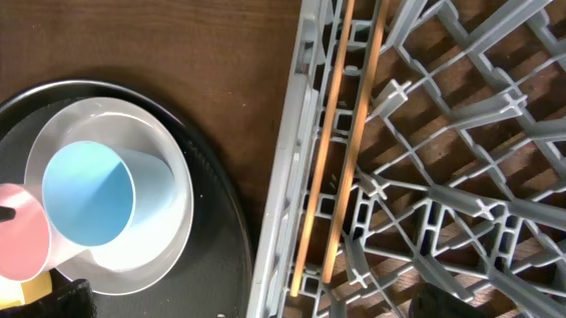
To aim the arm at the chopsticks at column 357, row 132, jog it 8.1 centimeters to the right and 0.2 centimeters up.
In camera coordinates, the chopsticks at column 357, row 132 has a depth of 24.4 centimeters.
